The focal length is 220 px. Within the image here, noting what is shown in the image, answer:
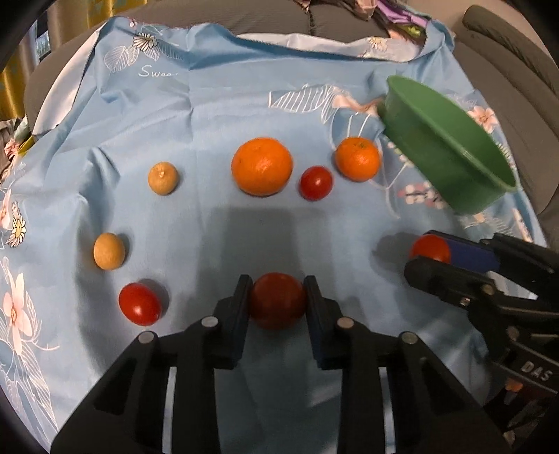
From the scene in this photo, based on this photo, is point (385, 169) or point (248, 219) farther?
point (385, 169)

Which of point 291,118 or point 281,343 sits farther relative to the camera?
point 291,118

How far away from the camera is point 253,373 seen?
0.332 feet

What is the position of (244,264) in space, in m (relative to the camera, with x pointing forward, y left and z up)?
(0.137, 0.024, -0.024)

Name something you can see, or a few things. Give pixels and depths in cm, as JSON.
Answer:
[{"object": "blue floral cloth", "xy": [217, 115], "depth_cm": 18.7}, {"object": "dark red tomato", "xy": [278, 301], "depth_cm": 9.7}]

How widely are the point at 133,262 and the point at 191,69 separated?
0.411m

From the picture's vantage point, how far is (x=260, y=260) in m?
0.140

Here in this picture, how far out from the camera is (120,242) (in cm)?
12.0

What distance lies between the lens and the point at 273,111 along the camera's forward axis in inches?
8.08

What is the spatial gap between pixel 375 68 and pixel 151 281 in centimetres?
62.3

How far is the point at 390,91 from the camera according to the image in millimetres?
166

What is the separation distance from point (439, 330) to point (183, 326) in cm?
16.4

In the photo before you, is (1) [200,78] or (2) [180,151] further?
(1) [200,78]

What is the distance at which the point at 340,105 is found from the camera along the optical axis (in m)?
0.210

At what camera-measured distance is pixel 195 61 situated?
1.032 ft

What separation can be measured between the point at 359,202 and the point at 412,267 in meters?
0.089

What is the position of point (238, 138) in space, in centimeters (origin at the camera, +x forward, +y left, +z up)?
(19.6, 4.2, 8.9)

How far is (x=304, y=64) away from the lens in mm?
358
